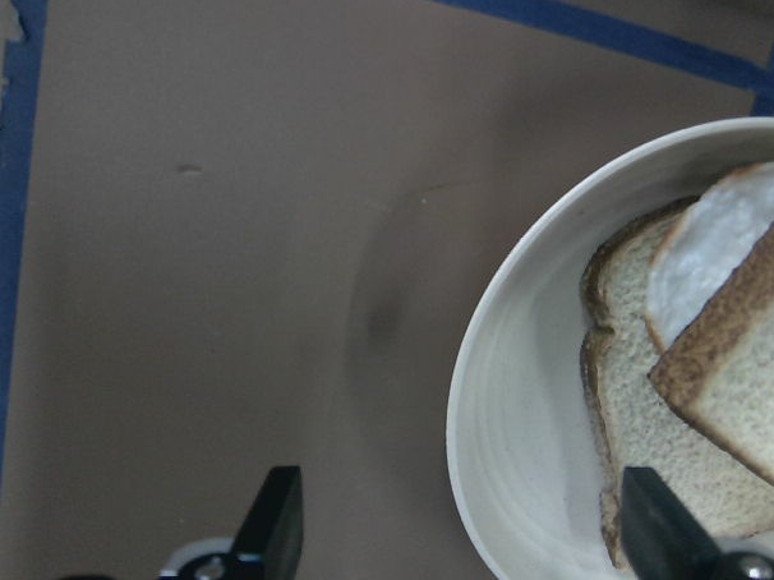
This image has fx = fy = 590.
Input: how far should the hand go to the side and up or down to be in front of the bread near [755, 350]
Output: Just 0.09 metres right and 0.03 metres up.
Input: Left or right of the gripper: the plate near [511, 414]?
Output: Should be right.
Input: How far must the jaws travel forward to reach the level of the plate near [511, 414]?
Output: 0.06 metres ahead.
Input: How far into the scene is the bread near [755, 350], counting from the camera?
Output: Estimated at 0.17 metres.
